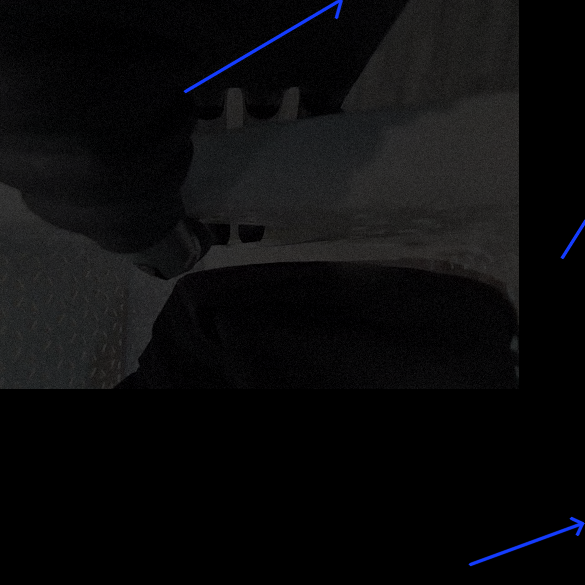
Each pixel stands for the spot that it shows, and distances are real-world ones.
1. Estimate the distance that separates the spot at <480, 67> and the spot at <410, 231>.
0.597 m
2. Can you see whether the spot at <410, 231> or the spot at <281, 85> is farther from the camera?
the spot at <410, 231>
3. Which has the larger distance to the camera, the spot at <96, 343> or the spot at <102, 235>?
the spot at <96, 343>
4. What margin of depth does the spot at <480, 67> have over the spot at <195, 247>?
0.435 m
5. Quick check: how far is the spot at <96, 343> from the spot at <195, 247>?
0.255 m
